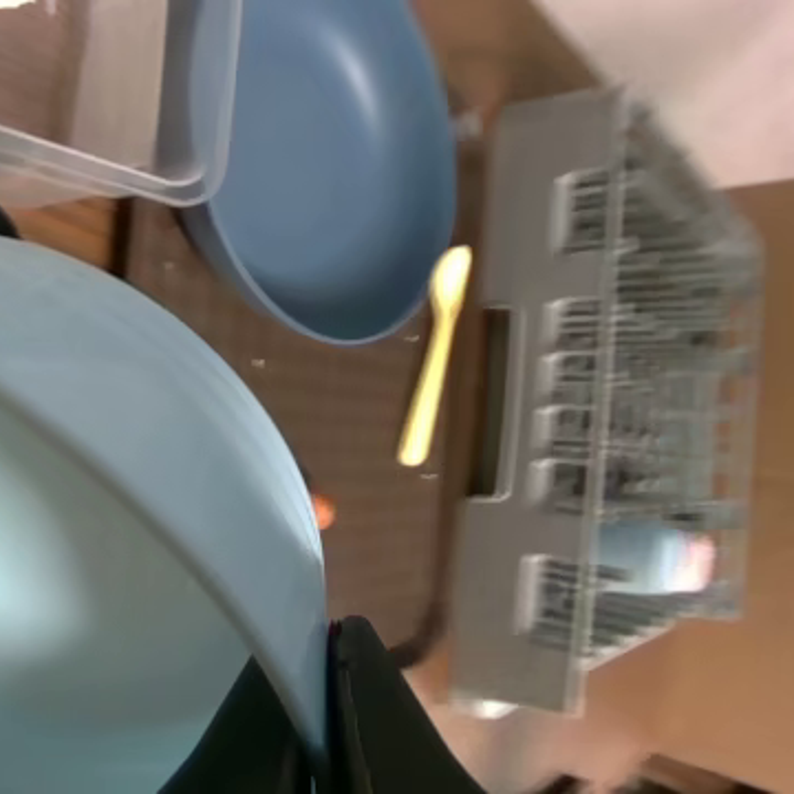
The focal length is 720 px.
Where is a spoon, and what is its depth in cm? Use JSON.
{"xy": [431, 382], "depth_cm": 50.2}
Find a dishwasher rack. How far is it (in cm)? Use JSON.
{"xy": [598, 168], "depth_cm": 52.0}
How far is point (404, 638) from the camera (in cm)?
50.7
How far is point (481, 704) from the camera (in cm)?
54.4
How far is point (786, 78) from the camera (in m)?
0.730
